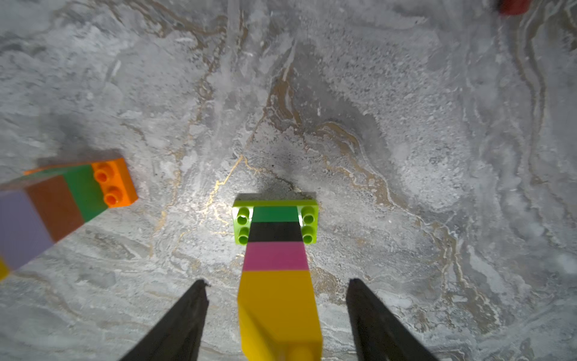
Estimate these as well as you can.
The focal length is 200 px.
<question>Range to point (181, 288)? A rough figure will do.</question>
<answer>18 centimeters</answer>
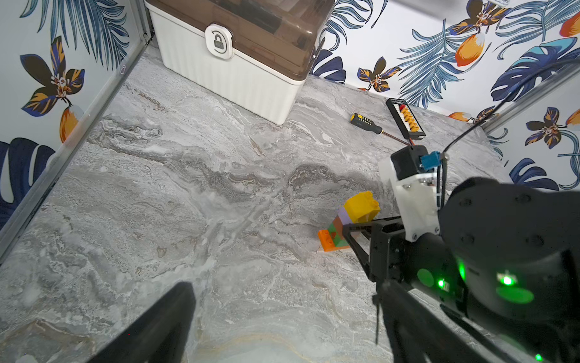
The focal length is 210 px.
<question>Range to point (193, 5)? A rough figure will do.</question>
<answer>36 centimeters</answer>
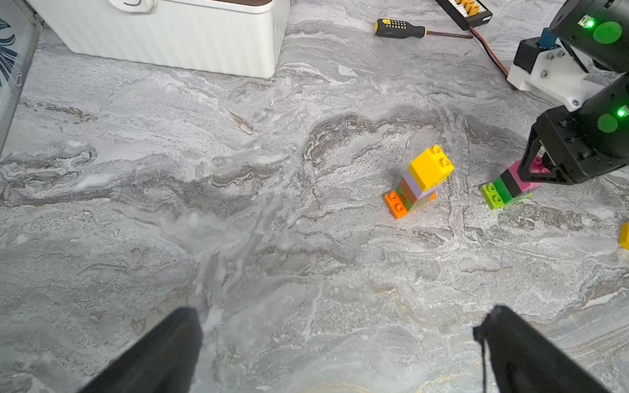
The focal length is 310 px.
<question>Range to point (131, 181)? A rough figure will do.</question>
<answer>41 centimeters</answer>
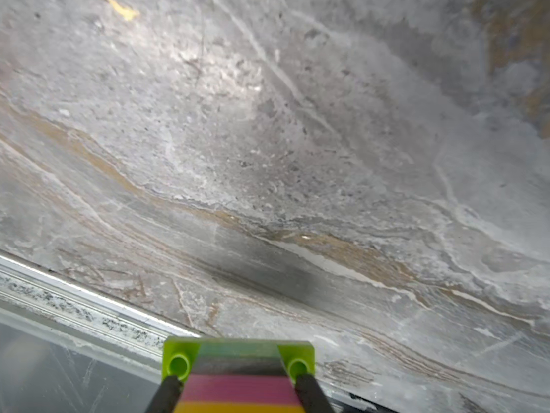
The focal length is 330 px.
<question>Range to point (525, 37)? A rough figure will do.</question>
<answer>8 centimeters</answer>
